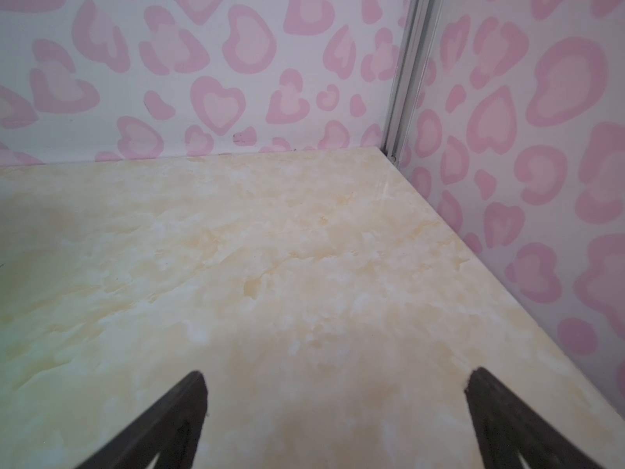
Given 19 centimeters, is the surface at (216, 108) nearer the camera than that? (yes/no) No
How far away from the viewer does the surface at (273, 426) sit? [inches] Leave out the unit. 6.4
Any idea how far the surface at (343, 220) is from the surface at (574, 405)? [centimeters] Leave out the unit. 23.9
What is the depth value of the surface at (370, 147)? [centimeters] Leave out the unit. 45.1
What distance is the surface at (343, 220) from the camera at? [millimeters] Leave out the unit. 305
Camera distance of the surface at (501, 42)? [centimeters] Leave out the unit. 28.4
